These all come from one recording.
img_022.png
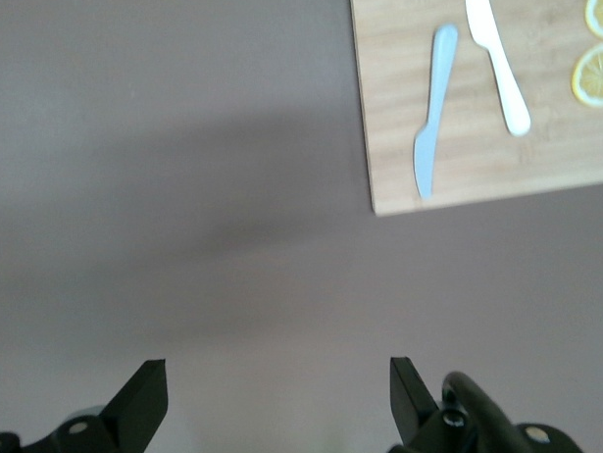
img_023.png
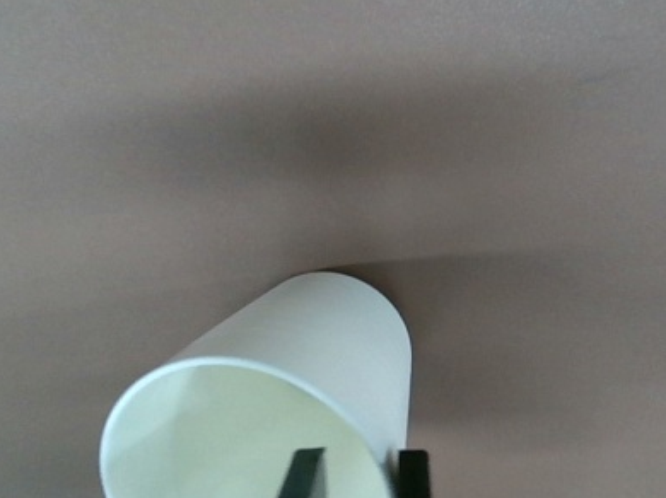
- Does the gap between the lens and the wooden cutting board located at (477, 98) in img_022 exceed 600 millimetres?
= No
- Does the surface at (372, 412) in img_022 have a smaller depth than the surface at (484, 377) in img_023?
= No
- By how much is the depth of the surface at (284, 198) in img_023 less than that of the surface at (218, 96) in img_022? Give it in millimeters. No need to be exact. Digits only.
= 179
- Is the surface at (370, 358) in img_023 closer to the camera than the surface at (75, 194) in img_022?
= Yes
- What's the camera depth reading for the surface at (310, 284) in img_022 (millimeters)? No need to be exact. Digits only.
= 475
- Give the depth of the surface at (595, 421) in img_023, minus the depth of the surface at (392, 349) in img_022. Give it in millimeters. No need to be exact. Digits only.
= -281
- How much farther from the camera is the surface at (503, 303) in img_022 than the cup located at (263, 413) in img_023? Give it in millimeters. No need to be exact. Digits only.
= 269
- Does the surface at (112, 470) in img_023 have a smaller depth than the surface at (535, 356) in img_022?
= Yes
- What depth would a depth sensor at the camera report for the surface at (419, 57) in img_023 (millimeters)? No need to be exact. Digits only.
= 199
